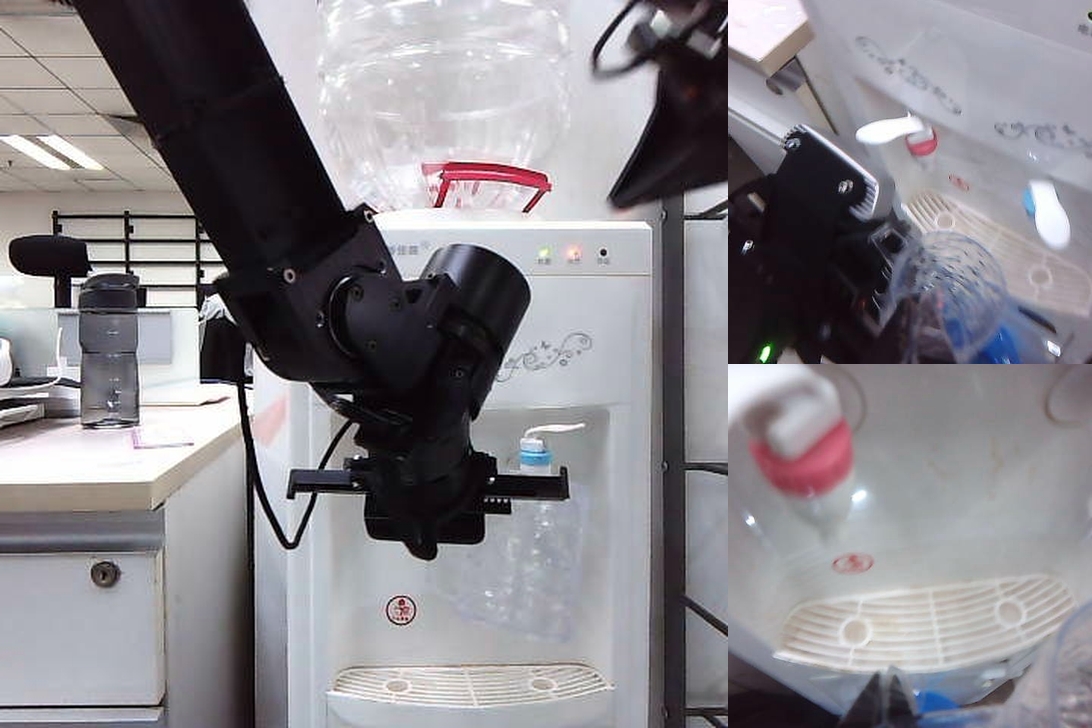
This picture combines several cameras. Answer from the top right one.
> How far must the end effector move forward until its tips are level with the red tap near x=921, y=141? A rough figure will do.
0.22 m
